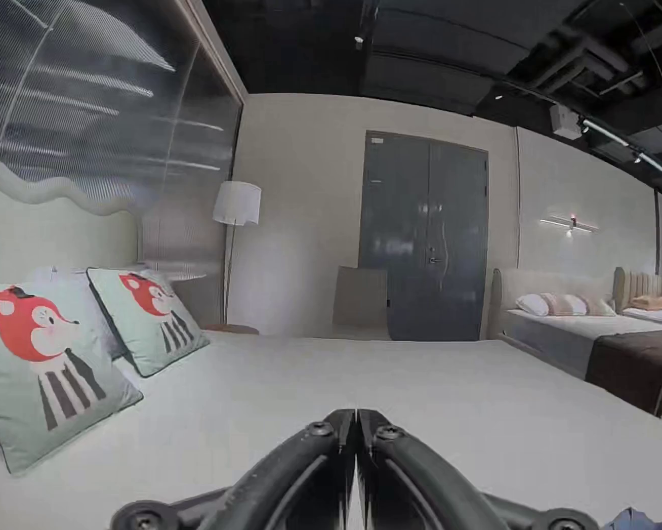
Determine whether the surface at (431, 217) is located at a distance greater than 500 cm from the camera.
no
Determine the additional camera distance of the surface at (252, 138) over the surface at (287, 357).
186 cm
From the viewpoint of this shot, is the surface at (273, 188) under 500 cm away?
yes
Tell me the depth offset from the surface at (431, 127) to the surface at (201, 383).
-218 cm
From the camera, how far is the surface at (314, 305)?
287 cm
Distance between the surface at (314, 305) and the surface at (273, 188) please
127 cm
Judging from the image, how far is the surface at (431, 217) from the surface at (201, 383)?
275 cm
